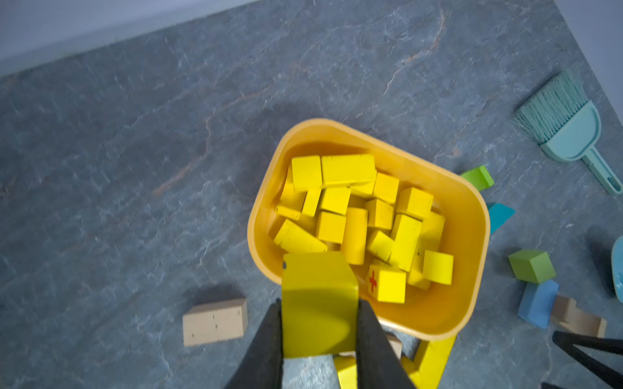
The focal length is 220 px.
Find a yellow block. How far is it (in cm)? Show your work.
Location: (319, 281)
Edge pixels: (281, 305), (358, 303)
Size in pixels = sqrt((358 - 281)^2 + (305 - 303)^2) = 77 px
Actual size ≈ 2.9 cm
Distance = focal length * actual size / size in pixels = 220 * 2.9 / 77 = 8.3 cm
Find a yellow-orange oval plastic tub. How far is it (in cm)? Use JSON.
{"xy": [433, 313], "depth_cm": 24.0}
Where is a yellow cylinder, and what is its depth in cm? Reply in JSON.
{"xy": [353, 242], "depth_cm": 25.4}
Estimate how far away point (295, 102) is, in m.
0.302
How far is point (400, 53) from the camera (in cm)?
33.2
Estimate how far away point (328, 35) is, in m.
0.322
